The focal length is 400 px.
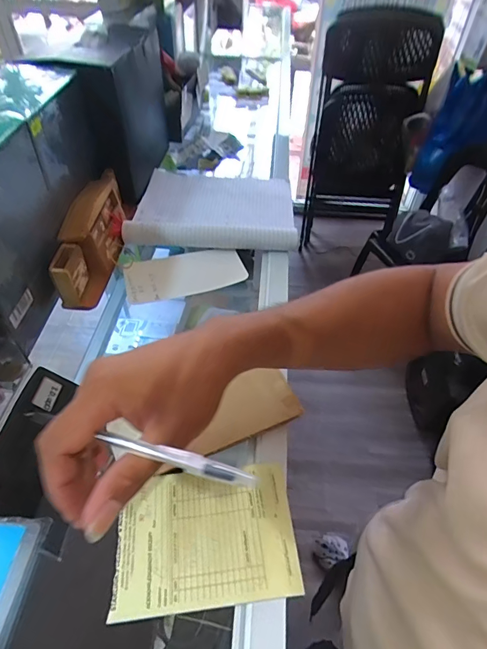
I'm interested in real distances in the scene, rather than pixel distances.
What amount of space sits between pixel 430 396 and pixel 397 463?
286 millimetres

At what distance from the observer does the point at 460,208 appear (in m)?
1.666

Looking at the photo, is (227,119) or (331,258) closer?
(227,119)

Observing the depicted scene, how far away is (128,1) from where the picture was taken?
2.269 ft

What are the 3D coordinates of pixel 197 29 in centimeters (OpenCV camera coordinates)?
(-11.1, -71.5, 95.7)

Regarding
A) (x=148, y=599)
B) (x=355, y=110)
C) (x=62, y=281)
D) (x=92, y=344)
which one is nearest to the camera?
(x=148, y=599)

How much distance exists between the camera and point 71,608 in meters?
0.460

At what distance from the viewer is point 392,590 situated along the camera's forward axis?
305mm

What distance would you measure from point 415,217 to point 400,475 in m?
0.985

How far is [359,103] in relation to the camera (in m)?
1.626

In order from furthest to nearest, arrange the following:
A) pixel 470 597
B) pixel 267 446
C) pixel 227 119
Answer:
pixel 227 119 > pixel 267 446 > pixel 470 597

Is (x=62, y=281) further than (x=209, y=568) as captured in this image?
Yes

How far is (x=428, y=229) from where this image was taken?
5.118 feet

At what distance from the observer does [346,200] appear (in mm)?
2160

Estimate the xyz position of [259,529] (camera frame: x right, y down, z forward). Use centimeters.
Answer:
(1.3, 17.2, 33.2)

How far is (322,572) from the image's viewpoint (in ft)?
3.921

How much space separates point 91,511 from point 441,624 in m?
0.212

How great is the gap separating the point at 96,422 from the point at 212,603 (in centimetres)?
17.8

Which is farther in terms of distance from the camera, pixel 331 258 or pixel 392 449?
pixel 331 258

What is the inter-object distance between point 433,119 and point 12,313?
6.176ft

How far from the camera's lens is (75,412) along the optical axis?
228 mm

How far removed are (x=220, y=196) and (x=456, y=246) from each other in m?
1.336

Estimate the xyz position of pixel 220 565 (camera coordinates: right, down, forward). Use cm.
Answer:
(-1.8, 19.2, 31.5)
